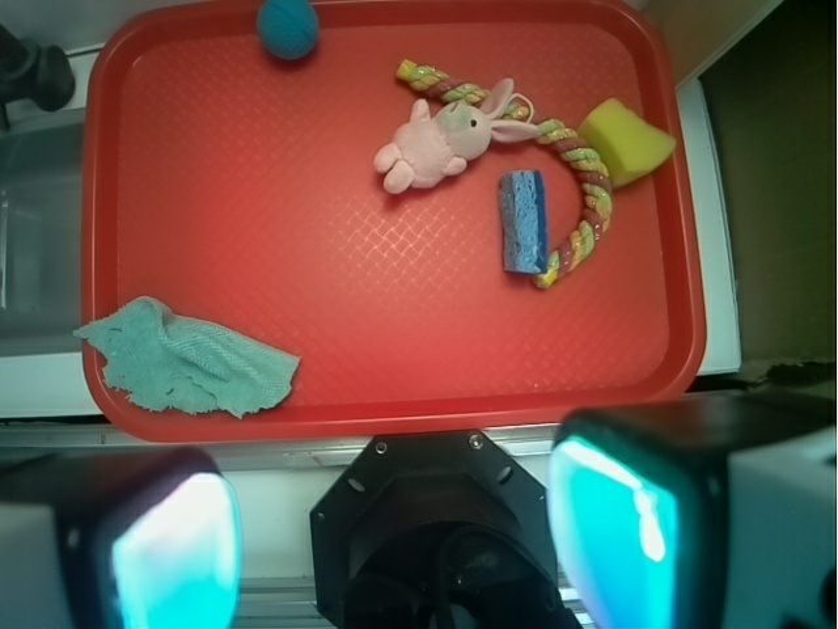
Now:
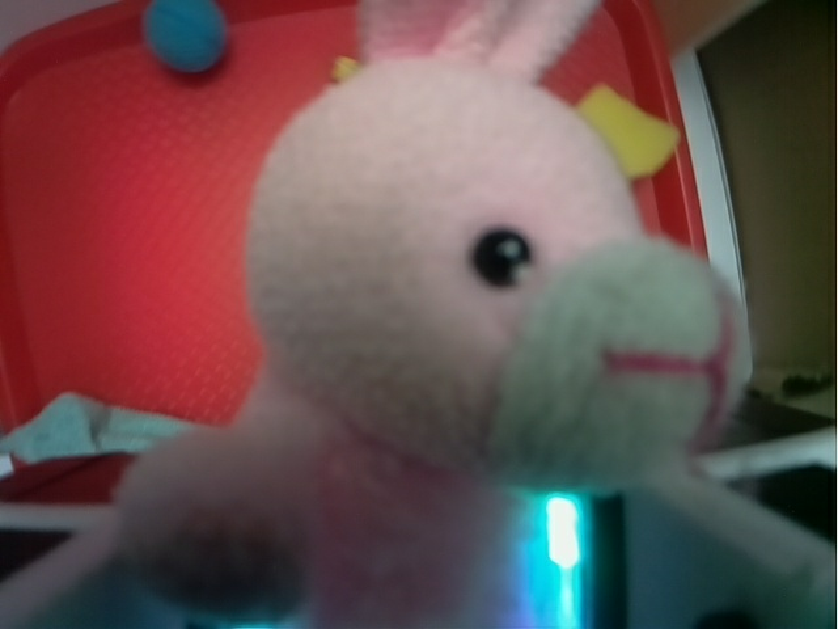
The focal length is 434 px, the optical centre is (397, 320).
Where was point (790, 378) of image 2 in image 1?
[774, 366]
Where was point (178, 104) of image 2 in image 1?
[272, 83]
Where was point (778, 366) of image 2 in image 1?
[764, 357]
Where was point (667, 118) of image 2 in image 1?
[668, 131]
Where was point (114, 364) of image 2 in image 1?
[186, 280]
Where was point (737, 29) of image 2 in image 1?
[735, 63]
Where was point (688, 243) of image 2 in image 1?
[681, 236]
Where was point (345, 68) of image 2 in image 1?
[407, 69]
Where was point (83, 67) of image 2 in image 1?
[199, 46]
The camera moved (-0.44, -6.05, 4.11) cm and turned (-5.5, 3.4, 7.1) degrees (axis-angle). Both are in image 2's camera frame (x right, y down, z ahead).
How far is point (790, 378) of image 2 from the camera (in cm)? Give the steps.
Match in image 1: (774, 366)
Lens distortion: too large to triangulate
Depth ≈ 24.6 cm
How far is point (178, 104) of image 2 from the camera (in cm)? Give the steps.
Match in image 1: (272, 83)
Lens distortion: too large to triangulate
Depth ≈ 23.4 cm
